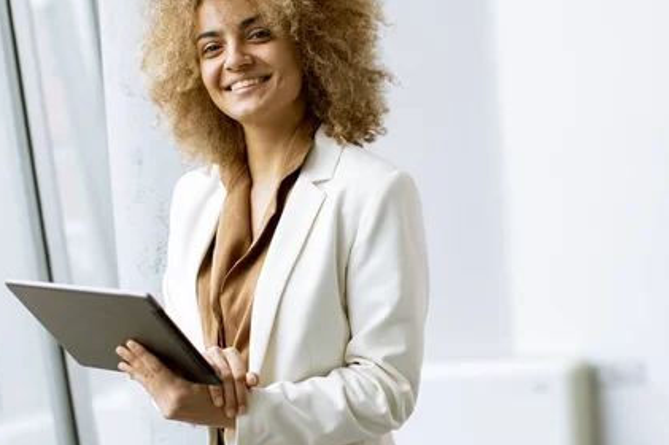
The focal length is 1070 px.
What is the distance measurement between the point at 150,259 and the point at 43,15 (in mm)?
1149

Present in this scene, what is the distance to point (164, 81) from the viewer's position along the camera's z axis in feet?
6.12

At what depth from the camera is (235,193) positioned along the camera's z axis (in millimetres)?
1797

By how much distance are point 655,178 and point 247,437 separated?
287 centimetres

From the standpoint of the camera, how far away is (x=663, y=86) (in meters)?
4.02

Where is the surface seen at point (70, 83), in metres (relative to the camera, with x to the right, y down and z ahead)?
(-0.81, -0.43, 3.31)

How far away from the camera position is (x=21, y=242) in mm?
3155

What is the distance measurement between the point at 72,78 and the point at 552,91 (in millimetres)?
1805

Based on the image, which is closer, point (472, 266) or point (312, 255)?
point (312, 255)

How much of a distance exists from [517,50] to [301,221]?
8.68 feet

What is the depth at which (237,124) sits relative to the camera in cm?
190

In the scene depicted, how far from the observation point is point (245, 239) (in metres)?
1.75

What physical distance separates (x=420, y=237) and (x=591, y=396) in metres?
2.76

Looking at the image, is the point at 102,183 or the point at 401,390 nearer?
the point at 401,390

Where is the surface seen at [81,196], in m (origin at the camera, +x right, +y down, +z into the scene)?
(-0.79, -0.08, 3.37)

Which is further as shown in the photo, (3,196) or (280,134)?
(3,196)

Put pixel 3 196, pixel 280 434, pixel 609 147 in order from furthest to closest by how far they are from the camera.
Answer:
pixel 609 147, pixel 3 196, pixel 280 434

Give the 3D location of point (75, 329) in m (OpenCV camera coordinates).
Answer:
(-0.39, 0.16, 1.64)

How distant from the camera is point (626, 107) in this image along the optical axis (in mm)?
4038

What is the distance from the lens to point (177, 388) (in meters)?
1.53

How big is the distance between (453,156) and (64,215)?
1563 mm

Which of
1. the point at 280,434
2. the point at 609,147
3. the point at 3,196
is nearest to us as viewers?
the point at 280,434

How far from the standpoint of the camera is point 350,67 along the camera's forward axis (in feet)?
5.77
